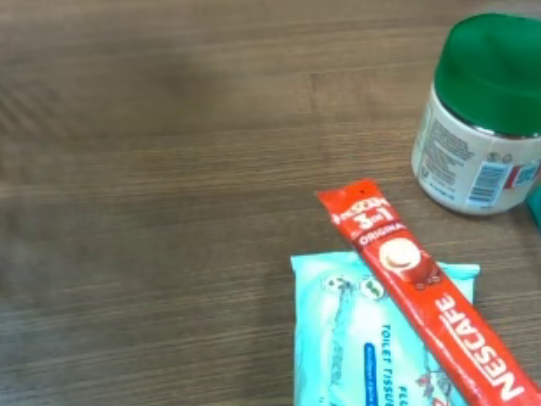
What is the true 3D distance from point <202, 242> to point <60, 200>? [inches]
3.2 in
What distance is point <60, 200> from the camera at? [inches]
12.1 in
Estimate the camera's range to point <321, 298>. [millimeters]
240 mm
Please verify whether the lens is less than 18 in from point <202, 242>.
yep
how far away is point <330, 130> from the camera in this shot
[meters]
0.347 m
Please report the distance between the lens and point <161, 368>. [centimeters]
24.6 cm
